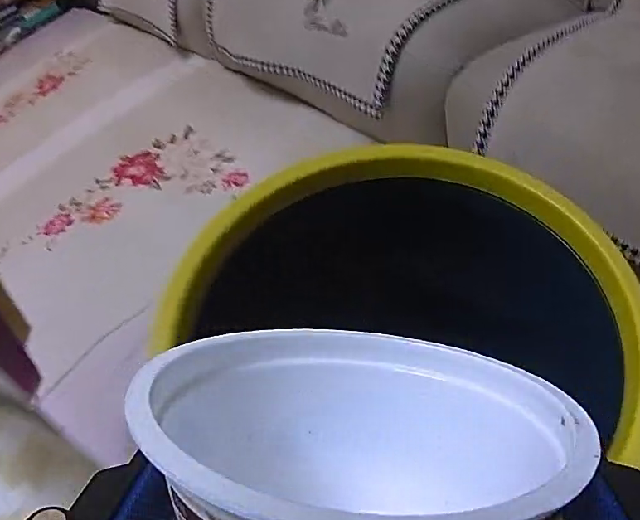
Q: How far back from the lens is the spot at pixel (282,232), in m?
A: 0.29 m from the camera.
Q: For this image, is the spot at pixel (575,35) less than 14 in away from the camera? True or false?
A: False.
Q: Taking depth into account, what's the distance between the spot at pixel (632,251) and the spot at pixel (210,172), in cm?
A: 79 cm or so.
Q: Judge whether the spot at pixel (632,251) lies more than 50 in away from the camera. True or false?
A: False.
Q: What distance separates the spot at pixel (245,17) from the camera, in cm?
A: The spot at pixel (245,17) sits about 104 cm away.
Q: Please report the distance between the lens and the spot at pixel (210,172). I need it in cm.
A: That's 102 cm.
